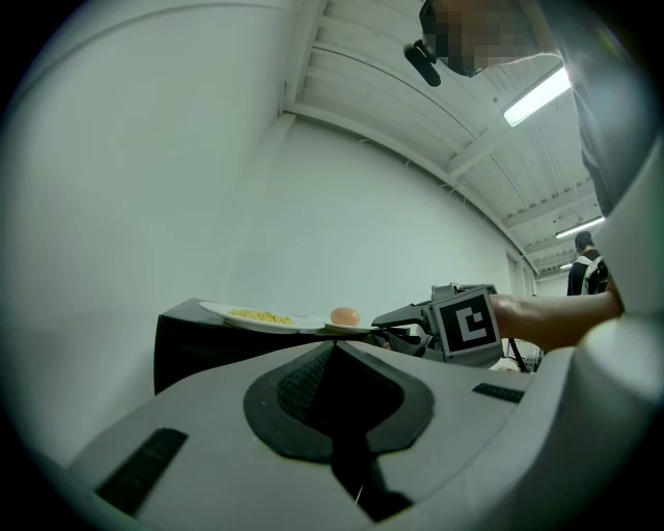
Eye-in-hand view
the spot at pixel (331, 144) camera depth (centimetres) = 122.1
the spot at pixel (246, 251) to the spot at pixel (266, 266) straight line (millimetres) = 143
